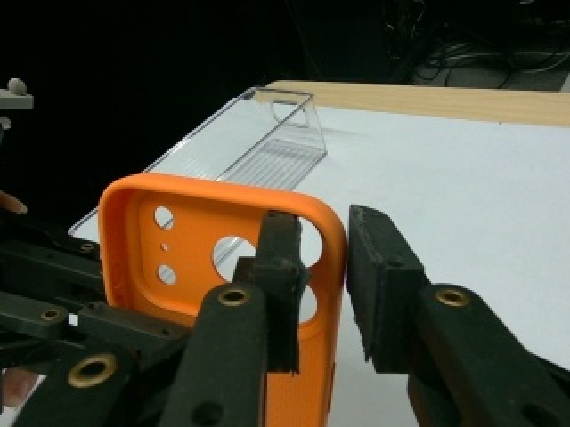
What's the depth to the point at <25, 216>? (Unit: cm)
The point at <25, 216> sits about 17.4 centimeters away.
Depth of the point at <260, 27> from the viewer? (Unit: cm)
The point at <260, 27> sits about 144.8 centimeters away.
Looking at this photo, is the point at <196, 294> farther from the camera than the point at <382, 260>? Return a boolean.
true
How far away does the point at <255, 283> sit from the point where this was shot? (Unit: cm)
The depth is 7.4 centimeters.
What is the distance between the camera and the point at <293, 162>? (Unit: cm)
Maybe 44.3 centimeters.
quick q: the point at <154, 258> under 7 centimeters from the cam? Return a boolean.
false
